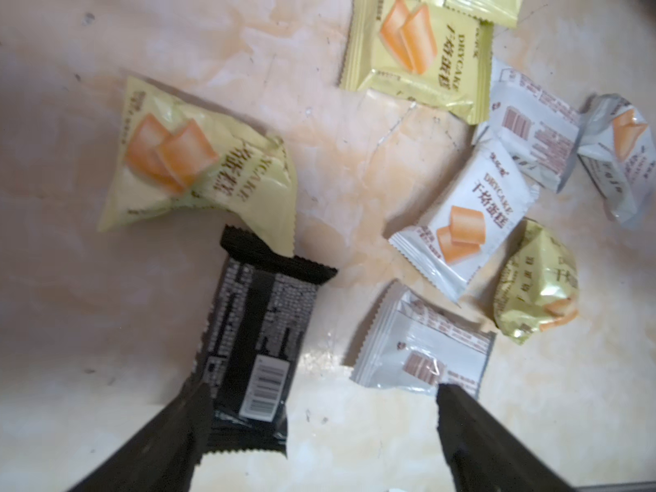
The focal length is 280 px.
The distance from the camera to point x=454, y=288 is 15.5 centimeters.
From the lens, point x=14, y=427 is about 10.3 centimeters away.
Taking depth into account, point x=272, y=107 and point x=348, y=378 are 13.6 centimeters apart.
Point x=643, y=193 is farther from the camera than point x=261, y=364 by 8.6 centimeters.
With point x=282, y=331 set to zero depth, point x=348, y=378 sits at 3.0 centimeters.
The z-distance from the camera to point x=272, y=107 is 12.9 centimeters.
